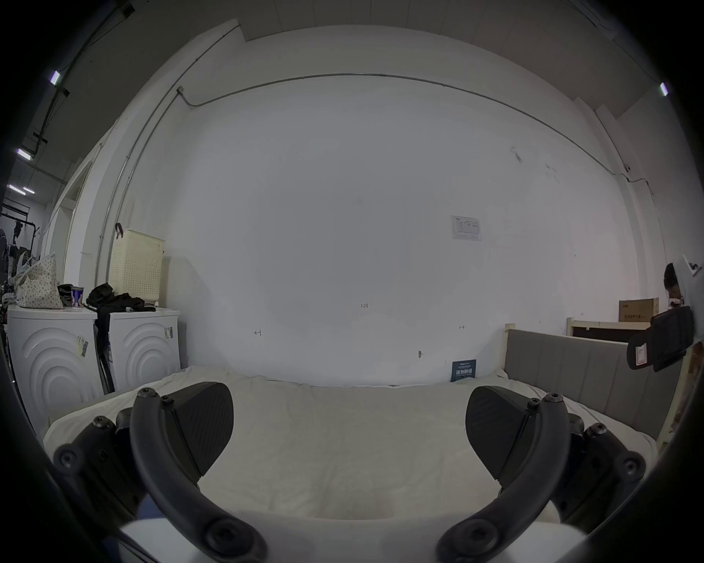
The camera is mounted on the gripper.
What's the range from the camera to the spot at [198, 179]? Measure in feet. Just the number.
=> 4.3
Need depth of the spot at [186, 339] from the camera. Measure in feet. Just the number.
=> 3.9
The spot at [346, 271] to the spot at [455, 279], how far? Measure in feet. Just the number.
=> 2.2
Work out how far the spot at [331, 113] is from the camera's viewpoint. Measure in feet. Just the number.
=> 4.3
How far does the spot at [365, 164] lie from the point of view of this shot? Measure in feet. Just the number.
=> 4.2
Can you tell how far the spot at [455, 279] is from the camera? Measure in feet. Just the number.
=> 3.9
